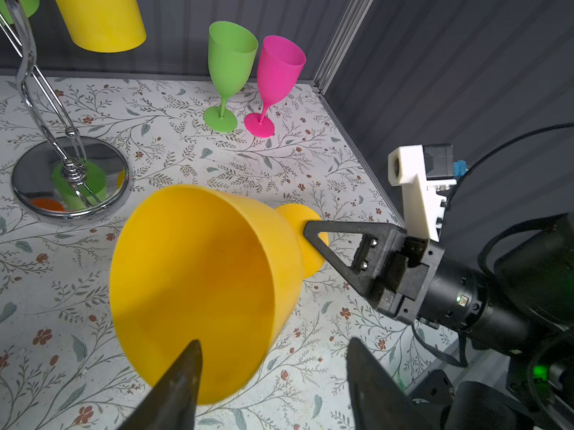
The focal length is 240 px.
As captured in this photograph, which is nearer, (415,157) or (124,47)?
(415,157)

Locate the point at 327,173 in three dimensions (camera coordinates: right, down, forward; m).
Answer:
(0.094, -0.091, 0.580)

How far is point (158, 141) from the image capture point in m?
0.447

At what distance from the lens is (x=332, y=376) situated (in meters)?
0.368

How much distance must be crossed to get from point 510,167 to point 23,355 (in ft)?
2.533

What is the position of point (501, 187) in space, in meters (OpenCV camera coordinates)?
(0.410, -0.049, 0.487)

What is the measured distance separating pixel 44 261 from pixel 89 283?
0.061m

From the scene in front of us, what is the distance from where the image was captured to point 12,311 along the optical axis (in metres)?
0.263

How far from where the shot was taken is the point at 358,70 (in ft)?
2.274

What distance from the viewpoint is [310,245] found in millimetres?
244

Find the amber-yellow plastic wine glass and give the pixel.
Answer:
(197, 278)

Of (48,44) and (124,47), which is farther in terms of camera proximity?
(48,44)

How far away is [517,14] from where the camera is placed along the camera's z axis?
425 millimetres

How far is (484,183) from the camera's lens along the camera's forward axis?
50.7 cm

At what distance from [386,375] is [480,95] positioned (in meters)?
0.591

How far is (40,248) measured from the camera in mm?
301

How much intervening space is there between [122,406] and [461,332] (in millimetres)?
361

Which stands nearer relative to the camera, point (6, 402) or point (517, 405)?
point (6, 402)
